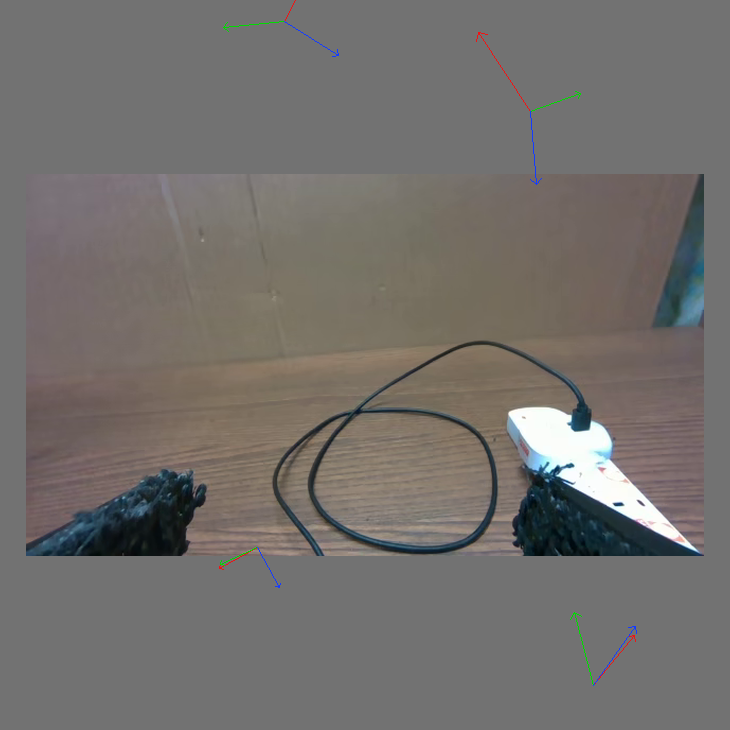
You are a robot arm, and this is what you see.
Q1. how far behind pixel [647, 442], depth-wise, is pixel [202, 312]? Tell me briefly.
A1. Just about 0.270 m.

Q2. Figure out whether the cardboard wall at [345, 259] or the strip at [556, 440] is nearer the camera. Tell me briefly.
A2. The strip, by the look of it.

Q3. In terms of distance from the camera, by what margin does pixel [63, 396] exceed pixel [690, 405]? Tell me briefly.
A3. 0.192 m, approximately.

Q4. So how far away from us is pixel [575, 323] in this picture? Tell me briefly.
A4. It's roughly 0.612 m from the lens.

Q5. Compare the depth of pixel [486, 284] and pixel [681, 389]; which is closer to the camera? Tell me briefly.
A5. It looks like pixel [681, 389] is nearer.

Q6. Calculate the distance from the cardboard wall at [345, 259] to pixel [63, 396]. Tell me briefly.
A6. Roughly 0.545 m.

